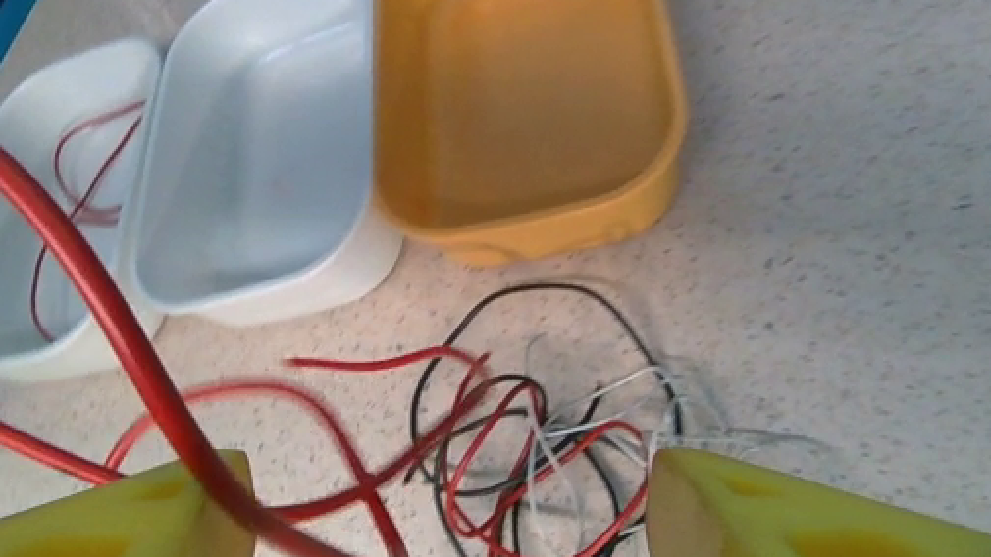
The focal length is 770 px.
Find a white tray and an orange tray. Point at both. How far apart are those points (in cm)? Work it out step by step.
White tray: pixel (261, 150), depth ≈ 53.6 cm
Orange tray: pixel (524, 61), depth ≈ 48.2 cm
Difference in the image plane ≈ 18.4 cm
Depth difference = 53.6 - 48.2 = 5.4 cm
Straight-line distance = √(difference in the image plane² + depth difference²) = √(18.4² + 5.4²) = 19.2 cm
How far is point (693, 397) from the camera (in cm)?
35.1
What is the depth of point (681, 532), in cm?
8.1
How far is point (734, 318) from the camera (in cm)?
36.1
